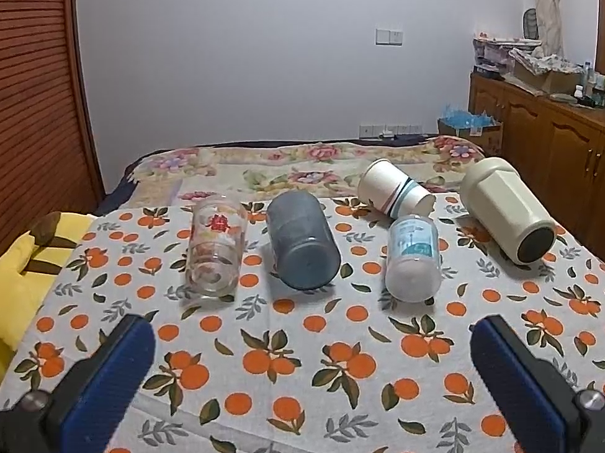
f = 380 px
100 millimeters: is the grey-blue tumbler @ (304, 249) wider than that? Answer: No
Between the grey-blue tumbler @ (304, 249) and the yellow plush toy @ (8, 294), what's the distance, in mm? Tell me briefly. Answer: Just about 469 millimeters.
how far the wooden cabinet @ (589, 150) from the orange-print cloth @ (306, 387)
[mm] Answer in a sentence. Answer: That's roughly 1654 millimeters.
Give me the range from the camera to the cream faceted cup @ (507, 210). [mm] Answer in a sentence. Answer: I'd say 409 millimeters.
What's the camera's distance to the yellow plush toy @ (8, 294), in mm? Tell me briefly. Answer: Looks like 430 millimeters.
